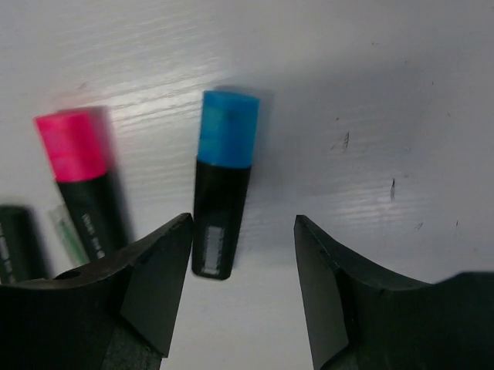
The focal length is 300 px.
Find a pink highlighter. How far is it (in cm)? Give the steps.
Position in the image: (67, 132)
Edge pixels: (59, 190), (108, 173)
Span in the image = √((108 - 59)² + (190 - 173)²) = 52 px
Actual span ≈ 2.5 cm
Depth = focal length × actual span / span in the image = 300 × 2.5 / 52 = 14.4 cm
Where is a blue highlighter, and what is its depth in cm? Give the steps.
Position in the image: (228, 119)
Edge pixels: (195, 182), (247, 188)
Span in the image = √((247 - 195)² + (188 - 182)²) = 52 px
Actual span ≈ 2.5 cm
Depth = focal length × actual span / span in the image = 300 × 2.5 / 52 = 14.4 cm
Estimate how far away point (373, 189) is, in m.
0.158
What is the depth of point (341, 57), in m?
0.136
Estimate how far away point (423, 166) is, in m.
0.152
